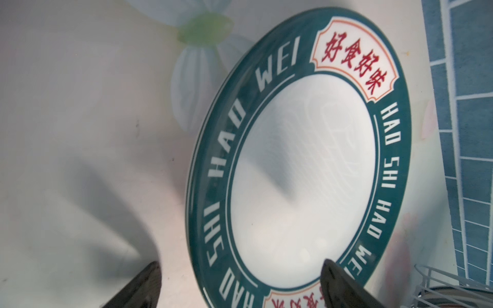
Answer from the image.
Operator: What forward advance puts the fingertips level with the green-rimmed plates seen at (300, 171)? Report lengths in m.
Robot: 0.048
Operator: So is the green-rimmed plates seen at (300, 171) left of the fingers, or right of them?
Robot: right
